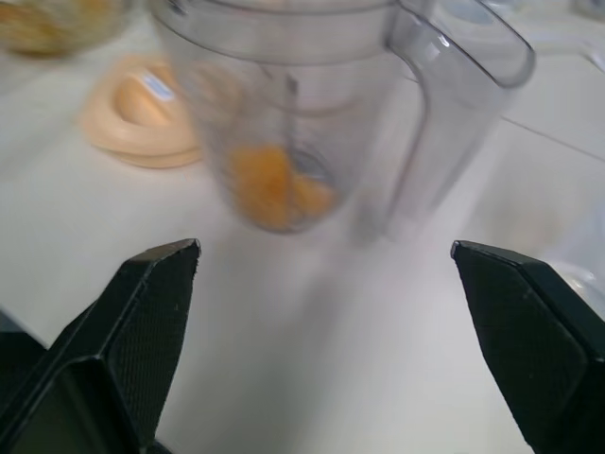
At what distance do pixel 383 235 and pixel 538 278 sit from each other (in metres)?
0.198

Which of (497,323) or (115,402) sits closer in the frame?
(115,402)

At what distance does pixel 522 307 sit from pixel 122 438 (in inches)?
2.95

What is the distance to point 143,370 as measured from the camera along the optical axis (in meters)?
0.065

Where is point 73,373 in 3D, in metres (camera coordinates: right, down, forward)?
(-0.032, 0.021, 0.053)

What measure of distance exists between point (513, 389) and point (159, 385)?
70mm

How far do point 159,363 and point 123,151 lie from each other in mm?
250

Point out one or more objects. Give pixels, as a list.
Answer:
- jar [312, 105]

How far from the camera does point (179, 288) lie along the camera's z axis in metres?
0.085

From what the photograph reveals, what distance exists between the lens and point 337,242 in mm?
265

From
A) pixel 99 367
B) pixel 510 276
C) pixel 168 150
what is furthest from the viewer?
pixel 168 150

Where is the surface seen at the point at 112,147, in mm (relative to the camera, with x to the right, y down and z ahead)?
(-140, -61, 280)

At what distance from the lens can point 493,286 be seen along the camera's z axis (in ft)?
0.265

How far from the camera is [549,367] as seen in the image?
0.064 meters

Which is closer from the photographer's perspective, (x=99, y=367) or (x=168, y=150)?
(x=99, y=367)

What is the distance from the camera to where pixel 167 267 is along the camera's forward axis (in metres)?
0.079

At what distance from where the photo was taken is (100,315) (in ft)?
0.199

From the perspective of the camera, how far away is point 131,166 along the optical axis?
0.294 meters
